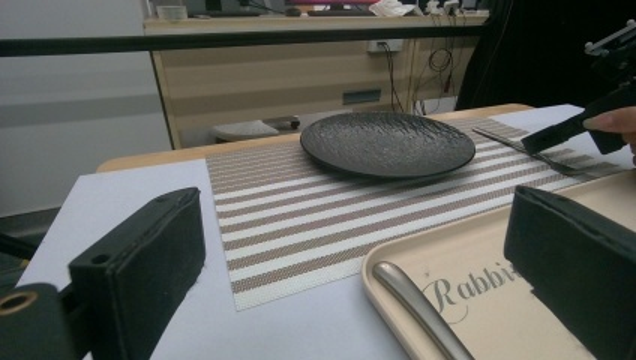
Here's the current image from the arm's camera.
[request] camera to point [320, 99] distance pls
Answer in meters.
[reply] Depth: 1.559 meters.
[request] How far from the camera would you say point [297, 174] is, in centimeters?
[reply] 36.4 centimeters, roughly.
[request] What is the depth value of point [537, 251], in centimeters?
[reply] Depth: 8.2 centimeters.
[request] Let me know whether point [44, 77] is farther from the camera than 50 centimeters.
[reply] yes
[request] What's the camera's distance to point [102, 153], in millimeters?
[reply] Estimated at 1260 millimeters.
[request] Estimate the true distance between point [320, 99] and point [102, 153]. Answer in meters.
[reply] Looks like 0.943 meters.
